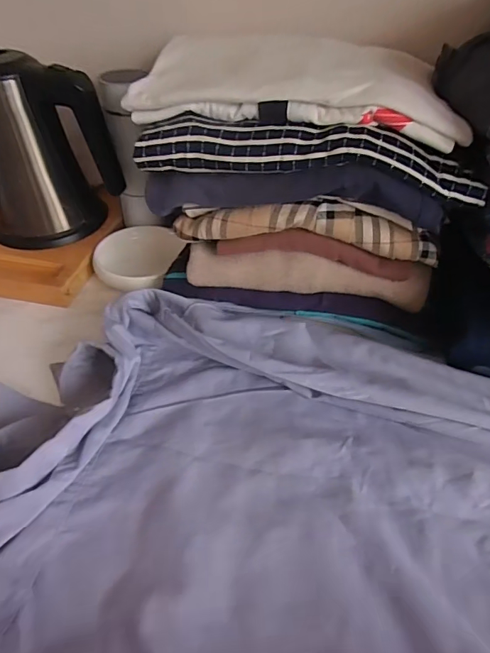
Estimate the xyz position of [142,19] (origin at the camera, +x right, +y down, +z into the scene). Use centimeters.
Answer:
(-21.1, -63.2, 91.8)

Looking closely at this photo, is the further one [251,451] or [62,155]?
[62,155]

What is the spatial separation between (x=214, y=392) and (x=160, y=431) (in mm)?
63

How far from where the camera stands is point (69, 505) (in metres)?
0.352

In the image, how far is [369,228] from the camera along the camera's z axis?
405 mm

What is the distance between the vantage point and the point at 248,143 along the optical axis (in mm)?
379

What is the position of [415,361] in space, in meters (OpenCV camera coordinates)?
(0.158, 0.033, 0.414)

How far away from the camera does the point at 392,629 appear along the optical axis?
298mm

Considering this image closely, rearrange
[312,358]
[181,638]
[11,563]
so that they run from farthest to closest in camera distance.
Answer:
[312,358]
[11,563]
[181,638]

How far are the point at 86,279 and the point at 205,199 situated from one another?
217mm

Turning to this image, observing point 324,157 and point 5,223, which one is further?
point 5,223

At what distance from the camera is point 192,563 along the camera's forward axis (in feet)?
1.059

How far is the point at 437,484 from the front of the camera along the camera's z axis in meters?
0.365

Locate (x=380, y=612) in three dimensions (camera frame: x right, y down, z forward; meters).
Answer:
(0.092, 0.195, 0.305)

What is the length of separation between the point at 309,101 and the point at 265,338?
8.42 inches

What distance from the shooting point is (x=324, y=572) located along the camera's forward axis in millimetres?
321

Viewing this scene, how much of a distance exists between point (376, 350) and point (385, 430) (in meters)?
0.074

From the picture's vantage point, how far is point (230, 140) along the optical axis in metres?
0.383

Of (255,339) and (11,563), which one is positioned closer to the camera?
(11,563)

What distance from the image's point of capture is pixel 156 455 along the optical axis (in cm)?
38.7

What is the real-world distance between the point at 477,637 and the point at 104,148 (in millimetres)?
563

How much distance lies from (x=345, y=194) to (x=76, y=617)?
0.374 meters

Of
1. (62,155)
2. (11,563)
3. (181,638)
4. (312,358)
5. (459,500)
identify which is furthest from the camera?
(62,155)
